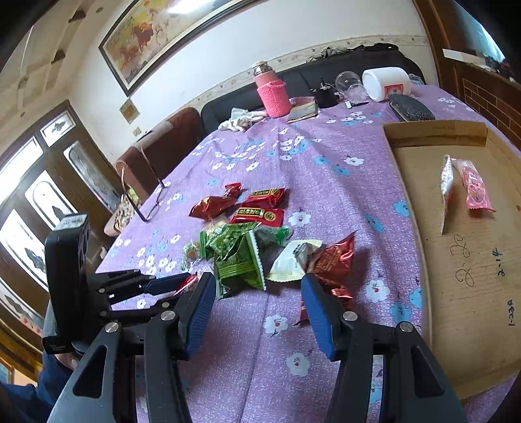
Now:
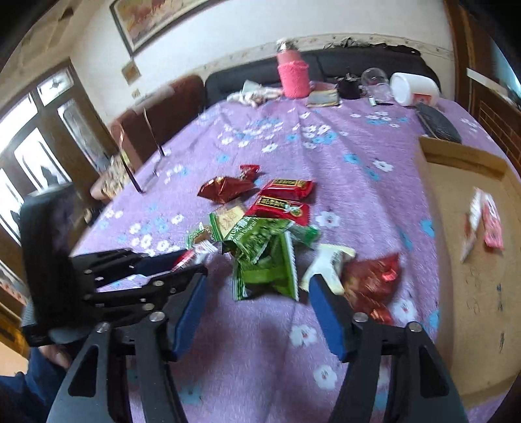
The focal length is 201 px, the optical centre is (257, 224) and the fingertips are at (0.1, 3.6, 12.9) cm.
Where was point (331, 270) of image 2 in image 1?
[294, 260]
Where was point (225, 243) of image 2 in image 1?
[207, 249]
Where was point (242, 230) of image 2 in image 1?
[217, 236]
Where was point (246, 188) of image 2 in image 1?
[230, 204]
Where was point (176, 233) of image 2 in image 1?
[174, 250]
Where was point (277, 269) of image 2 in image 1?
[245, 264]
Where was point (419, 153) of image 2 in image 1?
[385, 140]
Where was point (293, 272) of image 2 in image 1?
[259, 265]
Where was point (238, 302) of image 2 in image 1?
[221, 300]
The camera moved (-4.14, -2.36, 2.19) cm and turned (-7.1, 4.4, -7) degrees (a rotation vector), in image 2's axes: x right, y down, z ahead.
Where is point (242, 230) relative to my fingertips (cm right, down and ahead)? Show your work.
In image 1: (217, 236)
Lens distortion: small
With the camera's turn undone = (217, 236) rotated by (7.1, -4.4, 7) degrees = (201, 205)
Shift in x = 201 - 242 = -41 px
Pixels from centre = 201 - 257 = -56 px
Depth = (focal length · move right - pixels from centre · move ahead) / shift = (201 · (-4.14) - (-56) · 2.19) / (-41) = (-832.14 - (-122.64)) / (-41) = -709.5 / (-41) = 17.3 cm
Right of the camera = (x - centre x) · depth / focal length = (242 - 257) · 17.3 / 201 = -1.3 cm
Down from the camera = (y - centre y) · depth / focal length = (230 - 224) · 17.3 / 201 = 0.5 cm
Offset = (right, down, depth) - fingertips = (-1.3, 0.5, 17.3) - (0.1, 3.6, 12.9) = (-1.4, -3.1, 4.4) cm
Between the fingers? no
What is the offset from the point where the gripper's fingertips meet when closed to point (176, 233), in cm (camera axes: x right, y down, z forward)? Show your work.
In image 1: (174, 250)
Lens distortion: too large to triangulate
Depth by eye ≈ 25.6 cm
Right of the camera ≈ -10.9 cm
Down from the camera ≈ 1.2 cm
Offset = (right, down, depth) - fingertips = (-10.9, 1.2, 25.6) - (0.1, 3.6, 12.9) = (-11.0, -2.4, 12.7) cm
Between the fingers? no
